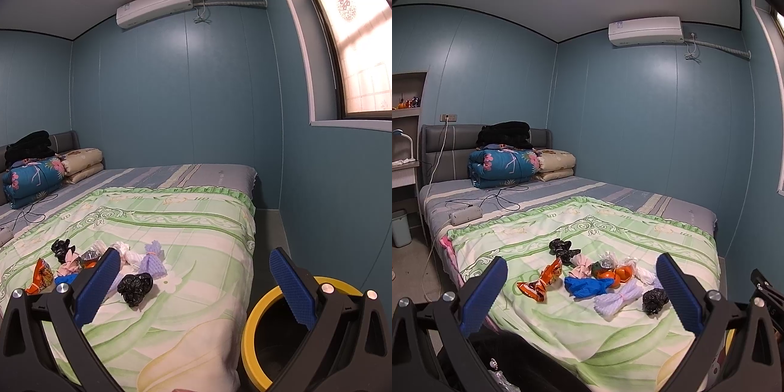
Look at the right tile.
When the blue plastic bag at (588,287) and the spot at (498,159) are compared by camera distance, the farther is the spot at (498,159).
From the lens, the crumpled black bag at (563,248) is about 643 millimeters away.
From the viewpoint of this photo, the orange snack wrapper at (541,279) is 442 millimeters away.
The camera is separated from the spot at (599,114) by 2159 millimeters.
